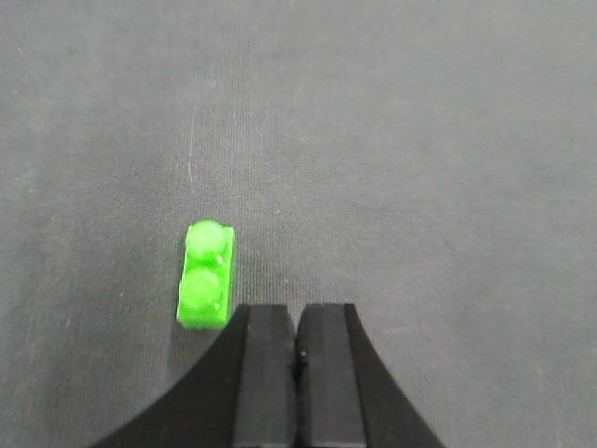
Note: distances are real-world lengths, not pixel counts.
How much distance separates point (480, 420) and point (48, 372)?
0.29 meters

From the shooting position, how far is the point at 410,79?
42.4 cm

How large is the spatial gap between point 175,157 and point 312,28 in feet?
0.61

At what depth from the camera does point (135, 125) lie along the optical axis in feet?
1.28

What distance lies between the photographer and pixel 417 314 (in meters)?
0.33

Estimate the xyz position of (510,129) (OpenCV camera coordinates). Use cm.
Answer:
(19.4, -6.5, 40.7)

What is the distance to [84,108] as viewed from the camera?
0.40 meters

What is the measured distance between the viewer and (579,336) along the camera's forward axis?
1.085 feet

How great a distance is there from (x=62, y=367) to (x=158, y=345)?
6.4cm

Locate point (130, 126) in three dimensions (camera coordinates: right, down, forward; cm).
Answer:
(-13.5, -6.5, 39.0)

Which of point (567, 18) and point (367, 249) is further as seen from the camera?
point (567, 18)

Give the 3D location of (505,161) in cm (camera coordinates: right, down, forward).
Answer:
(18.3, -3.6, 39.2)

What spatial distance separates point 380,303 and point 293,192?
108 millimetres

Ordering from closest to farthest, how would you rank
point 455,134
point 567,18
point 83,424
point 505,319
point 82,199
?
point 83,424, point 505,319, point 82,199, point 455,134, point 567,18

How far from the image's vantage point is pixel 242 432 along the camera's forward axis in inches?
2.86

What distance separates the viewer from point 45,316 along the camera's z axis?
0.32 m

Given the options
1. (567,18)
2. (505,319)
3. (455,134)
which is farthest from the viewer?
(567,18)

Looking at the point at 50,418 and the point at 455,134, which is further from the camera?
the point at 455,134

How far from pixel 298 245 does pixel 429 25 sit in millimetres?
266

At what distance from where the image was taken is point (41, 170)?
1.214ft

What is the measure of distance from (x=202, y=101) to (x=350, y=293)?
0.21 m

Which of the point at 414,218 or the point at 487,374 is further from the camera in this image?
the point at 414,218

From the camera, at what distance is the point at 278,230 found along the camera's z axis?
1.162ft
